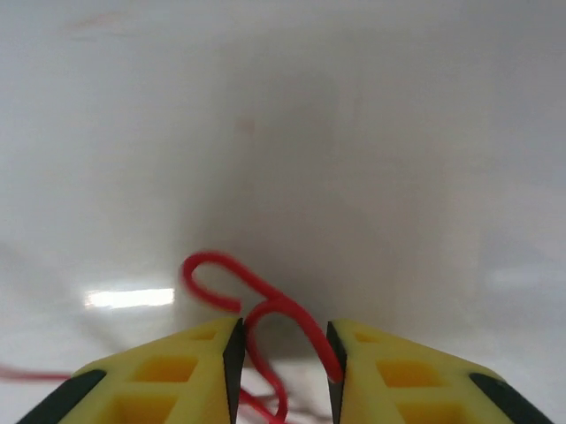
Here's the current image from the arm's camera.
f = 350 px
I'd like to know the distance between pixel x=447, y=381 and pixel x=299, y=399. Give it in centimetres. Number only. 5.5
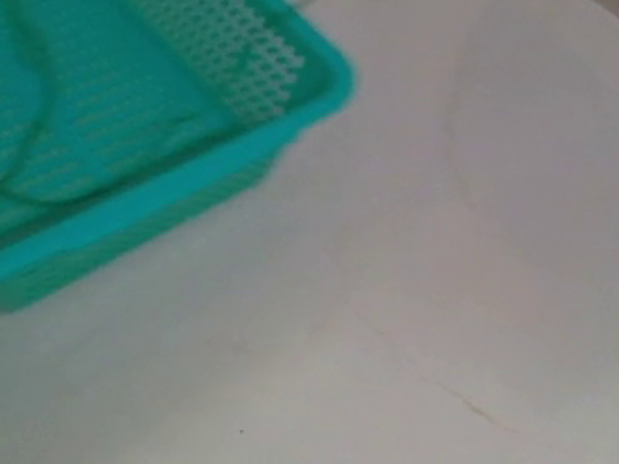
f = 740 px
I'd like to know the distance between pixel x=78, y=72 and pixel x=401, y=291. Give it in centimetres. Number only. 27.7
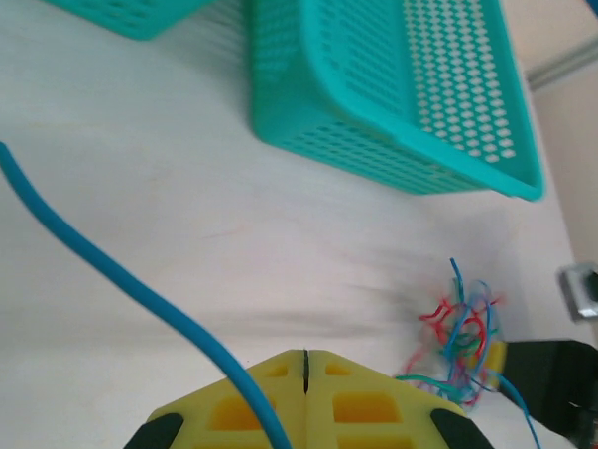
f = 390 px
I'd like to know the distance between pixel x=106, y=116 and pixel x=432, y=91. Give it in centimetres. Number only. 32.4
